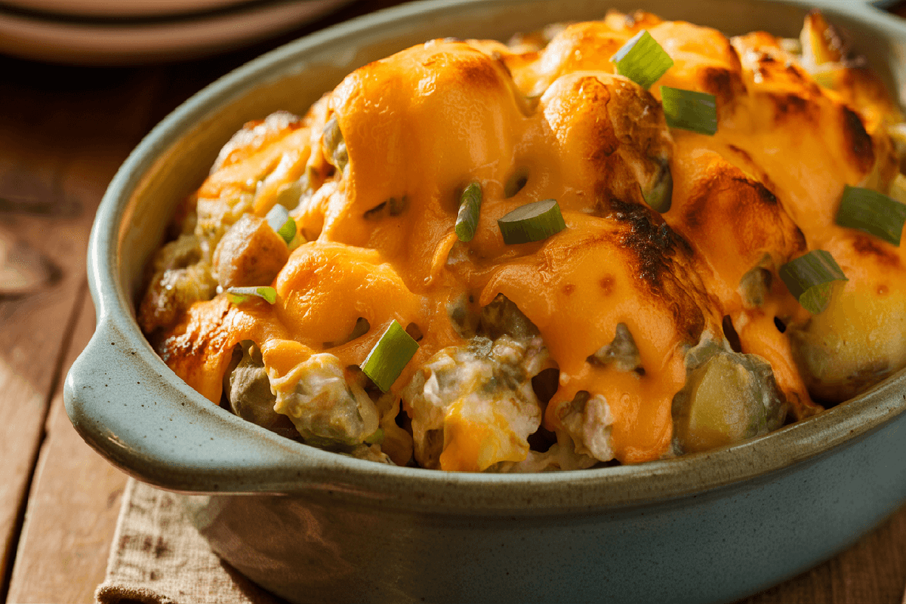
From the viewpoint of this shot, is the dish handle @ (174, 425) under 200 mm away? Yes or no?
no
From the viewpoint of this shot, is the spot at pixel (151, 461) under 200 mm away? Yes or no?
no
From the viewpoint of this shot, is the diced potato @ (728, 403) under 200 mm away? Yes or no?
no
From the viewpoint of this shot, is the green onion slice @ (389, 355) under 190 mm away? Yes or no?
no
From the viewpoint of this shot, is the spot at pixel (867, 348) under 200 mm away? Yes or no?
no
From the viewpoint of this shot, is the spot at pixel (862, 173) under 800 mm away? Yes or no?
yes
